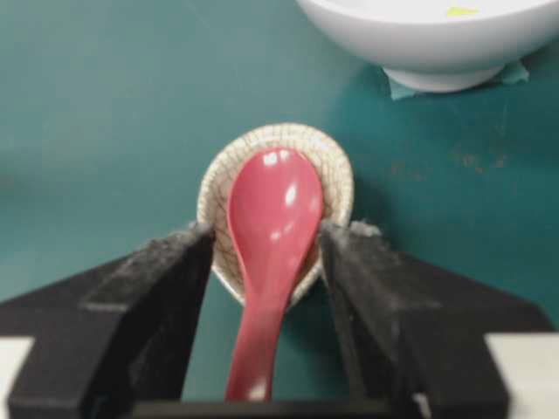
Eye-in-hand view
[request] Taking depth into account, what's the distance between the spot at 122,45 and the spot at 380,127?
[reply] 7.4 in
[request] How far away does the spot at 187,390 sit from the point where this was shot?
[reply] 8.3 in
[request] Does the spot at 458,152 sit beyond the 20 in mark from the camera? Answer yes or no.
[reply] No
